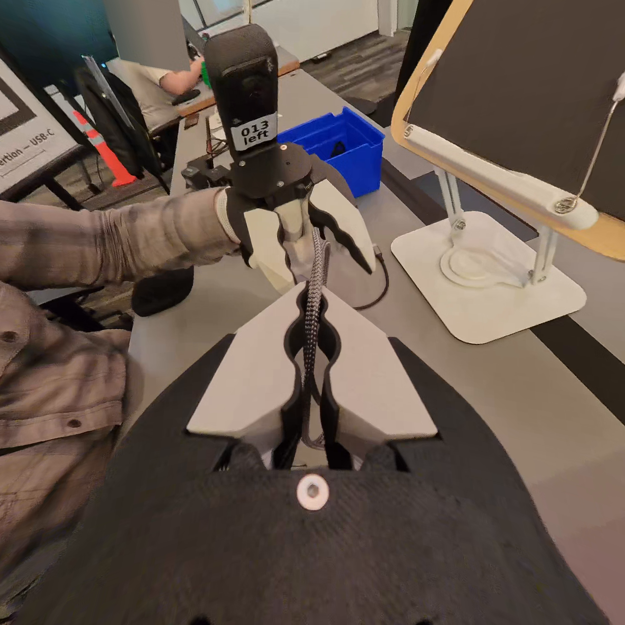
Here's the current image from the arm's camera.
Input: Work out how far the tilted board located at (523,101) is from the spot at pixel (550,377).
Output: 270 mm or so.
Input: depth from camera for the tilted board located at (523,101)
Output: I'd say 226 mm.
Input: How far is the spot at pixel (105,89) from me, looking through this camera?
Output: About 1380 mm from the camera.
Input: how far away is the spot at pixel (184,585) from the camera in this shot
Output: Approximately 39 mm.
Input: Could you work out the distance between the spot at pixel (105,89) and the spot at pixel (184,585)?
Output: 2100 mm
